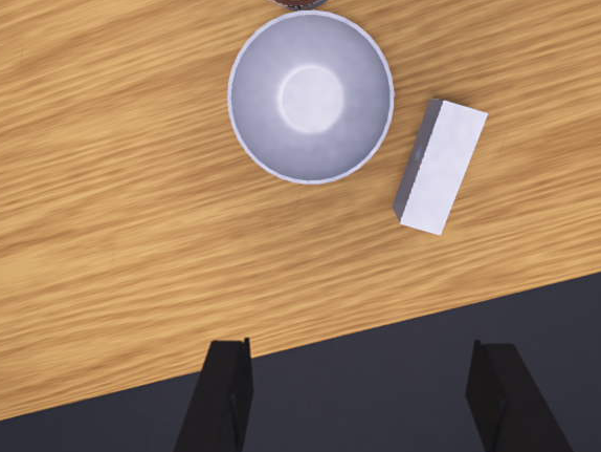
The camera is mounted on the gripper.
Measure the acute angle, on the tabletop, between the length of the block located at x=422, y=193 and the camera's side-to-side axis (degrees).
75
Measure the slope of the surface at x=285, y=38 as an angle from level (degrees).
51
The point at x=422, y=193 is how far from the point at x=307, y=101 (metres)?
0.13
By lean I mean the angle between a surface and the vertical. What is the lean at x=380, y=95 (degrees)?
30
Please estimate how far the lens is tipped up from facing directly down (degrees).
17
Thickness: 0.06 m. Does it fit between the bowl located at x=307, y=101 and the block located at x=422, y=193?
no
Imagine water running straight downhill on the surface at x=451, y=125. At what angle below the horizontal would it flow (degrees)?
0
